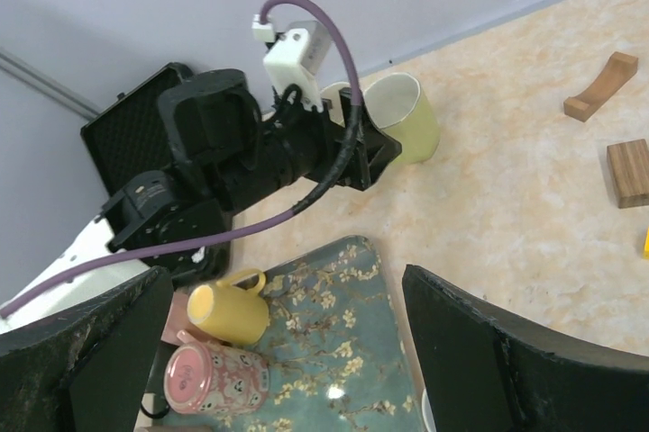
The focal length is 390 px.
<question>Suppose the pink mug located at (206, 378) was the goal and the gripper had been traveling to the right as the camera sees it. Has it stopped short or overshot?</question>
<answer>overshot</answer>
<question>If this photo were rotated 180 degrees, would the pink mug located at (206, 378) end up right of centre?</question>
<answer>yes</answer>
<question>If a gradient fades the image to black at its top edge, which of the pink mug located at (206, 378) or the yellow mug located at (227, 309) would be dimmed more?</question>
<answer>the yellow mug</answer>
